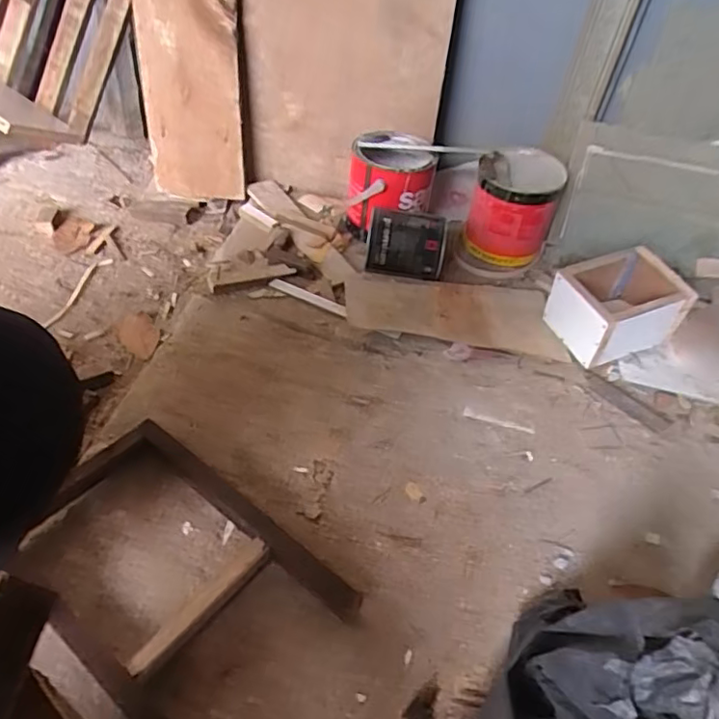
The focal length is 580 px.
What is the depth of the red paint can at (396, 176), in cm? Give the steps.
Opposite edges: (364, 134), (363, 237)
True size ~ 18.7 cm
Size in the image = sqrt((364 - 363)**2 + (237 - 134)**2) = 103 px
Depth = focal length * true size / size in the image = 580 * 18.7 / 103 = 105.3 cm
